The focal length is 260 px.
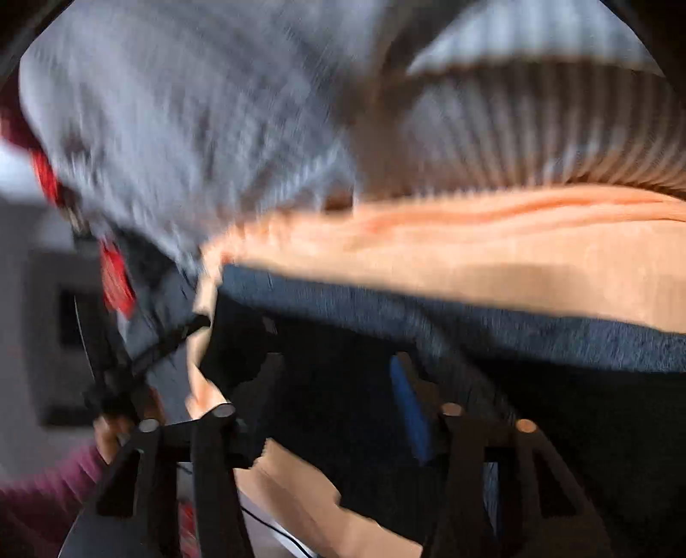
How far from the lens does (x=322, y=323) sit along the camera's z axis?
10.06 inches

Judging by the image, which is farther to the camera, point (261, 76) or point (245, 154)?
point (245, 154)

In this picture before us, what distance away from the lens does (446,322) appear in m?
0.182

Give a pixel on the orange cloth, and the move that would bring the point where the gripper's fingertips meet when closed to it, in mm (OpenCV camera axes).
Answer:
[472, 257], offset (99, -64, 54)

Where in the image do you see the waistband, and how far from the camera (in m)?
(493, 326), 0.157 m

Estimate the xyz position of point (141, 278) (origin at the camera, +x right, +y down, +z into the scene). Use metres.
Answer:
(-0.609, -0.045, 0.648)

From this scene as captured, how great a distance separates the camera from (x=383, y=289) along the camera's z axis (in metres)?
0.219

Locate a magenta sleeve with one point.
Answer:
(43, 494)

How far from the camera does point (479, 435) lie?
0.062 metres

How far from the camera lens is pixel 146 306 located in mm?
686

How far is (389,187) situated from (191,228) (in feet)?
1.186

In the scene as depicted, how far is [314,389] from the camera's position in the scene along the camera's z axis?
249 millimetres

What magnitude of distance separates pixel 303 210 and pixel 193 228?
0.851 ft

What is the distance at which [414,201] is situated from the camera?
0.203 metres

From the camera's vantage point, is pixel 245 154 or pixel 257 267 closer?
pixel 245 154

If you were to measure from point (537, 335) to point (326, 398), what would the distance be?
0.188 metres

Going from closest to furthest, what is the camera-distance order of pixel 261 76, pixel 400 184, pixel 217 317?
pixel 261 76, pixel 400 184, pixel 217 317

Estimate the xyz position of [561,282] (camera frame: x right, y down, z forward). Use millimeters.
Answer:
(147, -8, 132)

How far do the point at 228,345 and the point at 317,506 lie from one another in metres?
0.245

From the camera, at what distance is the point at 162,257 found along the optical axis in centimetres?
69.3
